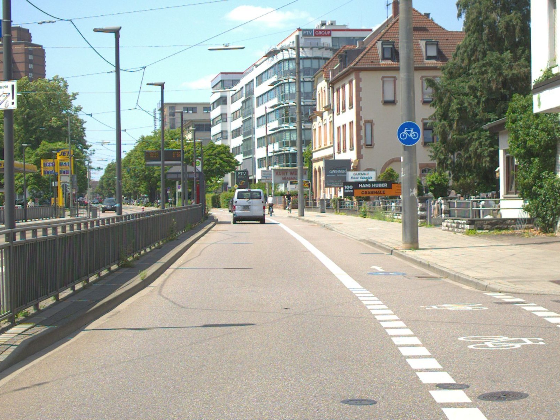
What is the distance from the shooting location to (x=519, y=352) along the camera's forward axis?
10770mm

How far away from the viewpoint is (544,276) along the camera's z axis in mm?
19879

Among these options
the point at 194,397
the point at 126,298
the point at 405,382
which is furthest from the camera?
the point at 126,298

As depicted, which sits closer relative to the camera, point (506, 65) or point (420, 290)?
point (420, 290)

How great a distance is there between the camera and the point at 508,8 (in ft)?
182

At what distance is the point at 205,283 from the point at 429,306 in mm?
5762

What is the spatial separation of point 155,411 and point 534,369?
341 cm

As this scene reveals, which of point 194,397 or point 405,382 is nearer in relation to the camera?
point 194,397

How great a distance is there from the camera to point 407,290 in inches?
731

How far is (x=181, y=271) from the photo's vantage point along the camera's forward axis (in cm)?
2314

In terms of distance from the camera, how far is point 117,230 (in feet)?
66.8

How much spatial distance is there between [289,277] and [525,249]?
8.24m

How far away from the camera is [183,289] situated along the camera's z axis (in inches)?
721

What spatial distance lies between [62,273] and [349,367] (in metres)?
5.69

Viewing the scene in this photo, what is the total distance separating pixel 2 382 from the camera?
939cm

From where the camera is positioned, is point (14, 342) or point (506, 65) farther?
point (506, 65)

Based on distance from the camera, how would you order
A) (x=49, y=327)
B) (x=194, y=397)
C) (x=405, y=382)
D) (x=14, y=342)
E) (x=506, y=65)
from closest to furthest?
(x=194, y=397), (x=405, y=382), (x=14, y=342), (x=49, y=327), (x=506, y=65)

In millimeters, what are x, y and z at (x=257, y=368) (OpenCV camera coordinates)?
(-187, 1314, 9998)

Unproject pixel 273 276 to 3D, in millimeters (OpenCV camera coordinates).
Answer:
(-124, 1208, 21867)

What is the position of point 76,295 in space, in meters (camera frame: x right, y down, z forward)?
(-2.71, 1.13, 15.94)

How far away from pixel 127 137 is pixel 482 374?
50.1 ft

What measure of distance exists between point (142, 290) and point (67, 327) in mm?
5426

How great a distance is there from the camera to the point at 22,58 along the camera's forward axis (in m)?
13.0
